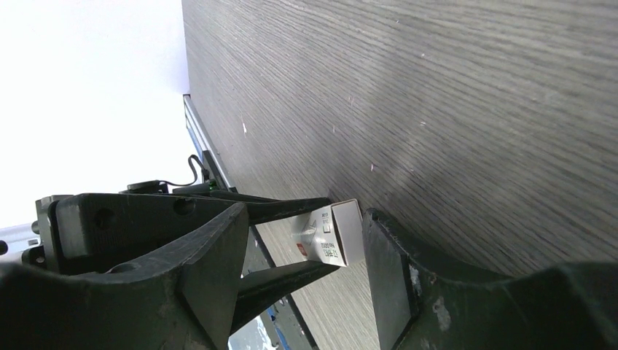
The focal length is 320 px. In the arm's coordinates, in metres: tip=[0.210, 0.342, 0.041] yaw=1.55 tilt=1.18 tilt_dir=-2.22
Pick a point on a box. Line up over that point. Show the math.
Box: pixel (327, 233)
Spot straight below the gripper: (304, 211)
Gap right in the image: about -0.001 m
Gap up in the image: about -0.014 m
Image right, in the arm's axes = (cos(yaw), sin(yaw)) = (cos(1.55), sin(1.55)) = (0.021, 1.000)
Image up, in the arm's axes = (-sin(yaw), cos(yaw)) = (-1.000, 0.021)
Move = gap right * image right + gap up * image up = -0.001 * (0.021, 1.000) + (-0.014) * (-1.000, 0.021) = (0.014, -0.001) m
New position = tip + move = (0.210, 0.342) + (0.014, -0.001) = (0.224, 0.341) m
Distance to move = sqrt(0.014^2 + (-0.001)^2) = 0.014 m
Lined up before moving (within 0.02 m)? 0.014 < 0.02, so yes
